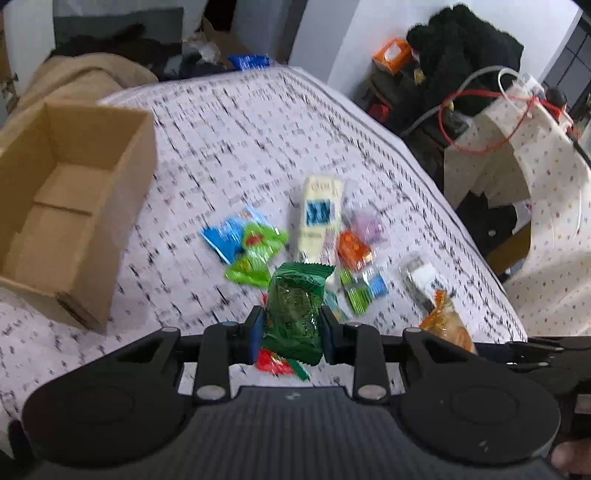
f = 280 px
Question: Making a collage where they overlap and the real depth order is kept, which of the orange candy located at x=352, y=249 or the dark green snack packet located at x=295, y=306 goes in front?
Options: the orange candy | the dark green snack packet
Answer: the dark green snack packet

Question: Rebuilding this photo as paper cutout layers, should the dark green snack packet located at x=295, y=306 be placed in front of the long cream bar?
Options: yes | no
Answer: yes

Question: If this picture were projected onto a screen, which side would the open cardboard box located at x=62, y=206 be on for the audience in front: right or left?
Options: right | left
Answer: left

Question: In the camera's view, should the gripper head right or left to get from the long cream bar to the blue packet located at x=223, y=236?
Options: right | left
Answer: left

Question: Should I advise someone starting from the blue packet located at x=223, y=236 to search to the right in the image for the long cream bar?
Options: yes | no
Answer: yes

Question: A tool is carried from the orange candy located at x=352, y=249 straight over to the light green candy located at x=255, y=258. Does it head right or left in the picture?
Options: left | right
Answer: left

